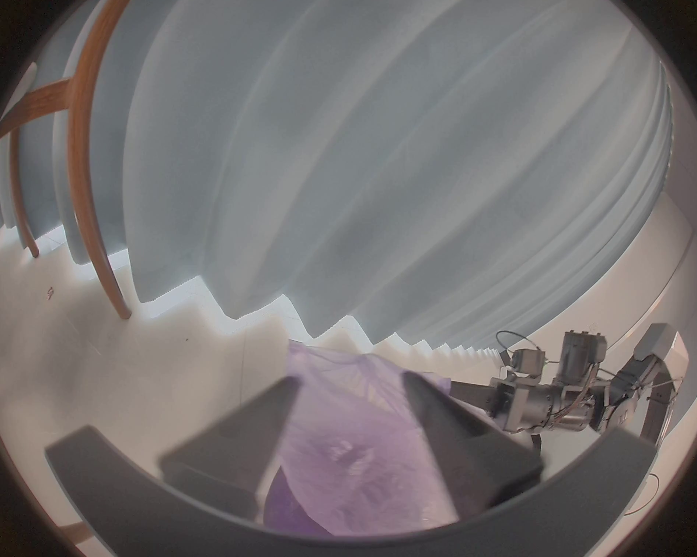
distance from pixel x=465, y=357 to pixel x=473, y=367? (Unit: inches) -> 3.9 in
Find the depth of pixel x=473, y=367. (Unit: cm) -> 108.8 cm
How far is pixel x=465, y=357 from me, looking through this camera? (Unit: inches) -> 43.7 in
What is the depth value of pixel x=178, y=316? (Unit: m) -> 0.317 m
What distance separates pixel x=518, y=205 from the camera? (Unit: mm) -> 331 mm
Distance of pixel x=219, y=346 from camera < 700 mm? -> yes
